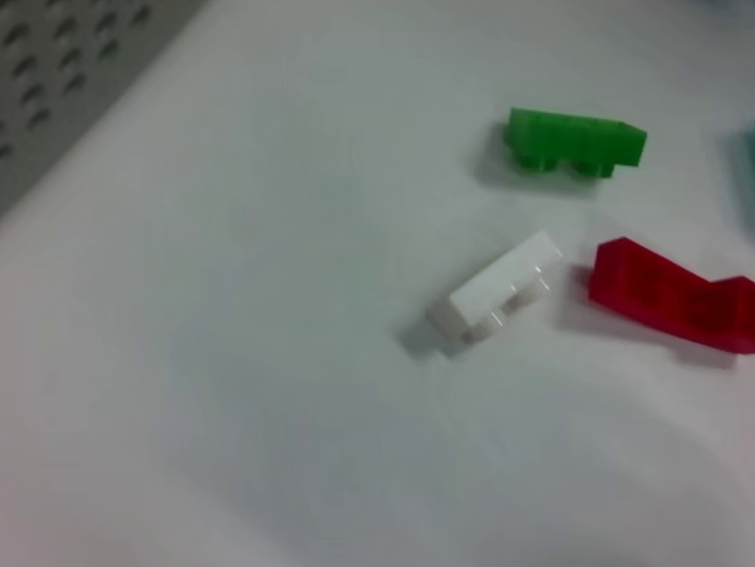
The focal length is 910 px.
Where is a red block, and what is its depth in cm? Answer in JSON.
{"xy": [728, 315], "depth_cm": 23.2}
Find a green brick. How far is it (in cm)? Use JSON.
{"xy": [545, 139], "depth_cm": 23.2}
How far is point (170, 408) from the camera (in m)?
0.212
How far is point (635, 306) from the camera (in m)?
0.230
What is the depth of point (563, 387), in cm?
23.1
